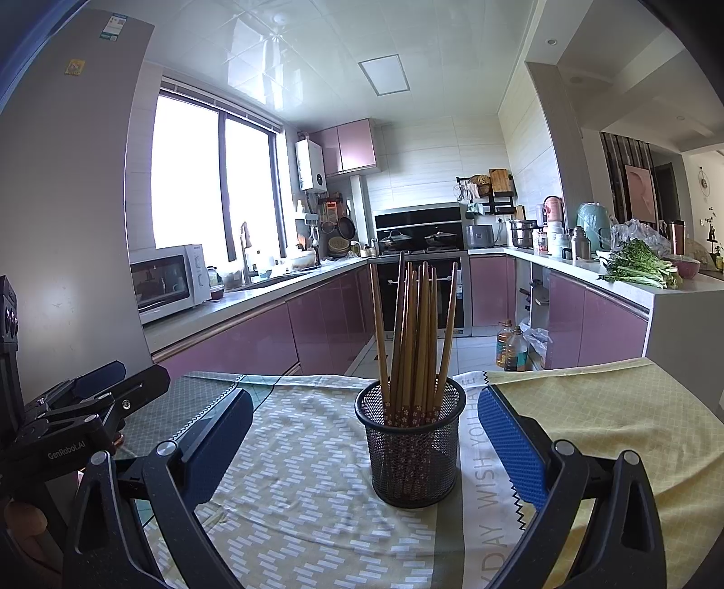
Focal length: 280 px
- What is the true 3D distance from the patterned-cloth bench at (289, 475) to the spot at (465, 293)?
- roughly 2.33 m
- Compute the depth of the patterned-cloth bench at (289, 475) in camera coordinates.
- I'd say 0.26 m.
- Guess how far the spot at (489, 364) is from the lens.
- About 1.89 m from the camera.
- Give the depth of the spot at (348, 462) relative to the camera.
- 0.27 m from the camera.
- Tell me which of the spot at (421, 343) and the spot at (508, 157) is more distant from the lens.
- The spot at (508, 157) is deeper.
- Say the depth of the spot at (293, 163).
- It's roughly 2.34 m from the lens.
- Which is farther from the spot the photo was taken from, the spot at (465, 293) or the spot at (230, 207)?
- It's the spot at (465, 293).
